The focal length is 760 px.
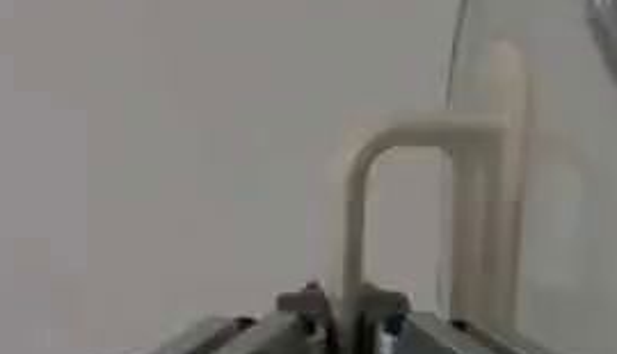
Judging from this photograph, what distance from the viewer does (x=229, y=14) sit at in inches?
21.10

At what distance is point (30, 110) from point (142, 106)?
8.3 cm

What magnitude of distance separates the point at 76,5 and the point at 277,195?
200mm

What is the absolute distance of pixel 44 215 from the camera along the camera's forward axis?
568mm

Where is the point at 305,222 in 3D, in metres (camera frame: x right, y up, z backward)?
(-0.003, -0.033, -0.561)

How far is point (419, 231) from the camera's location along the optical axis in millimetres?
557

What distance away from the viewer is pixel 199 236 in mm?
568

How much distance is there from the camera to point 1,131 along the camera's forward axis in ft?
1.814

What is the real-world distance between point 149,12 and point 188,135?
9.4 centimetres

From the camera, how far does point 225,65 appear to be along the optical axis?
543 mm

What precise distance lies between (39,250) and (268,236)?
0.174m

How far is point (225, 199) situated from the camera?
0.562 m

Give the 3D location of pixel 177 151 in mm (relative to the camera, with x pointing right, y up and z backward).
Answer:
(-97, 19, -557)

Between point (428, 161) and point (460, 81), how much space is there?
62 millimetres

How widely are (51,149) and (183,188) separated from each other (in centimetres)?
10.2

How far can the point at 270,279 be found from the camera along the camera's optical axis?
570mm

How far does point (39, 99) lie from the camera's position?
54.8 centimetres

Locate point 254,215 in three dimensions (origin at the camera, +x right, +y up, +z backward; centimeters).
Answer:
(-4.0, -2.8, -56.2)
